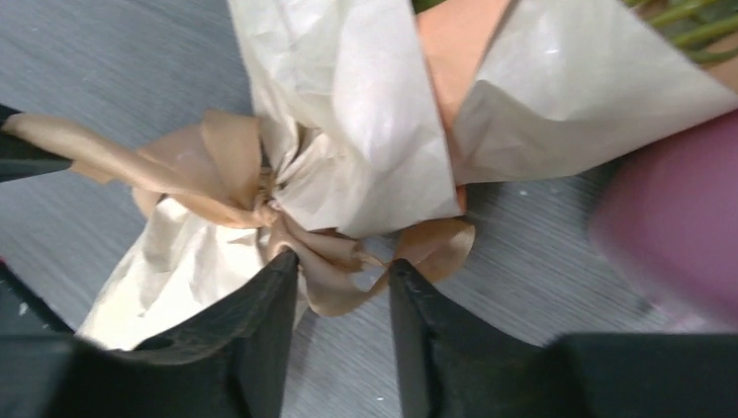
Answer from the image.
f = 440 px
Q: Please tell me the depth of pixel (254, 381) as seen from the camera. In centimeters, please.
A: The depth is 8.1 cm.
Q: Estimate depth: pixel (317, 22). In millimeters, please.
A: It's 128 mm away.
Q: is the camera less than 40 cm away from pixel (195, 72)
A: Yes
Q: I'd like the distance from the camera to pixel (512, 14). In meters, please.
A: About 0.098 m.
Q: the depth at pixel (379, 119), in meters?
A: 0.116 m or so.
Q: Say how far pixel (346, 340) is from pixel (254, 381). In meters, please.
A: Just about 0.143 m.
